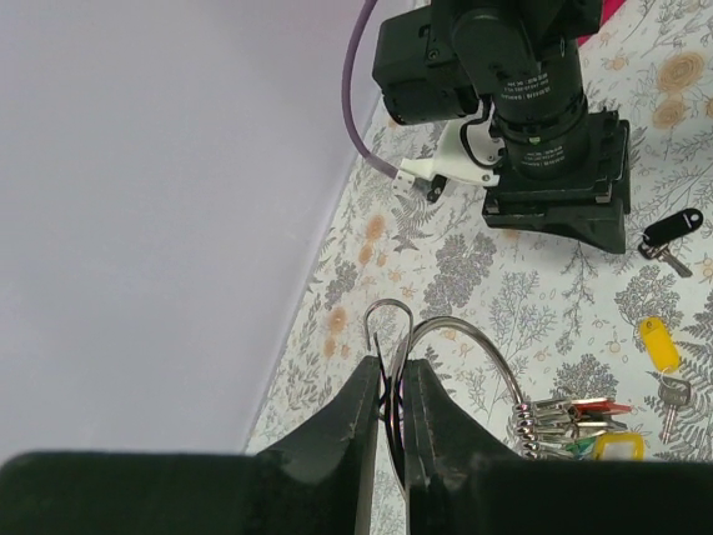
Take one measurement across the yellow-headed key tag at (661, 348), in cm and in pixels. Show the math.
Physical size: about 4.8 cm
Edge pixels: (647, 319), (673, 372)
Size in the image = sqrt((673 - 647)^2 + (372 - 319)^2) = 59 px
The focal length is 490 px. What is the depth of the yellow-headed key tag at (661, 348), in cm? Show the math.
Depth = focal length * physical size / size in the image = 490 * 4.8 / 59 = 39.9 cm
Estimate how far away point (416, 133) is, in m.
0.691
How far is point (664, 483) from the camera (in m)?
0.032
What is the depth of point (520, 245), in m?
0.525
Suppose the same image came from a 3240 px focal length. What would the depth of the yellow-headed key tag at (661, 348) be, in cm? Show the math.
Depth = focal length * physical size / size in the image = 3240 * 4.8 / 59 = 263.6 cm
